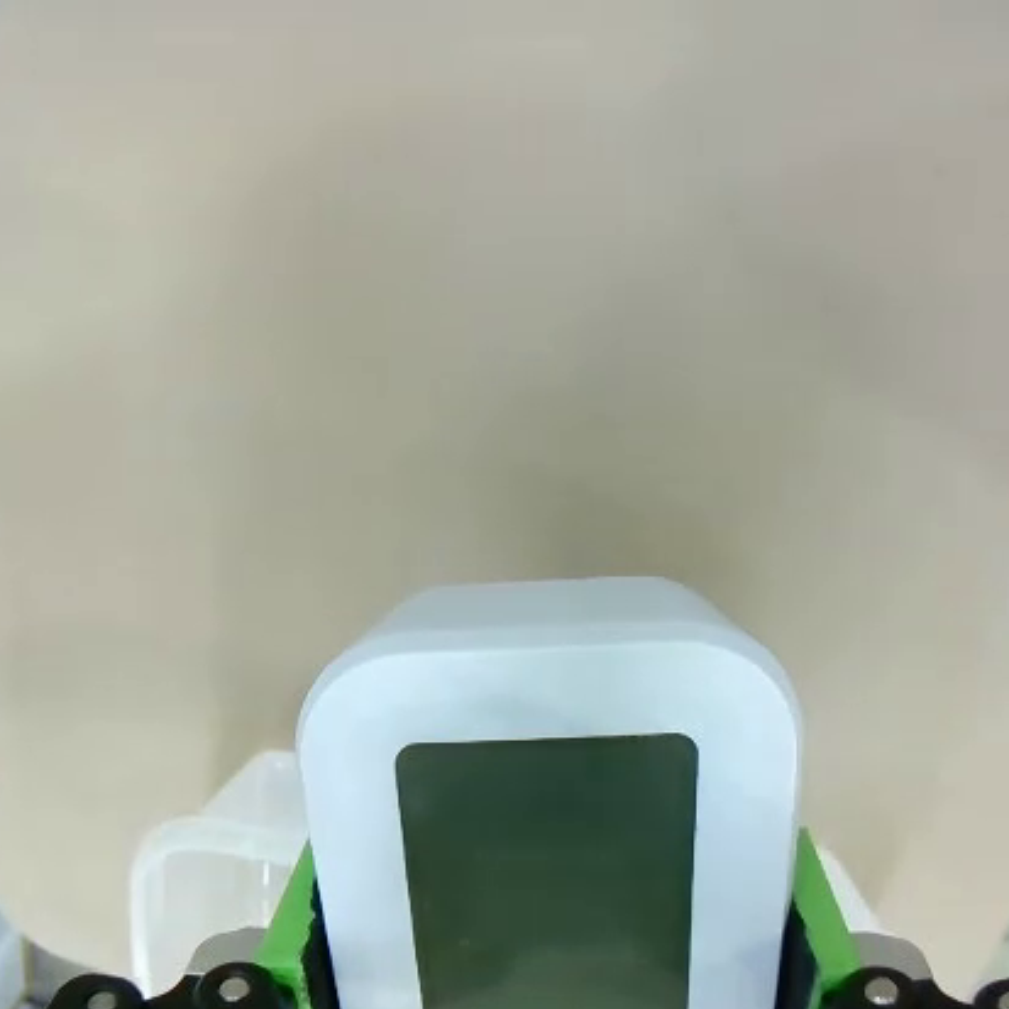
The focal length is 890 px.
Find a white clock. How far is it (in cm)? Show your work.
Location: (548, 807)
Edges: (317, 869), (789, 872)
Apparent size = sqrt((789 - 317)**2 + (872 - 869)**2) = 472 px
Real size ~ 6.1 cm
Depth = focal length * real size / apparent size = 890 * 6.1 / 472 = 11.5 cm
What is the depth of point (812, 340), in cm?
32.2
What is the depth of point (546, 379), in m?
0.336
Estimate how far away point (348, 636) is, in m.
0.383
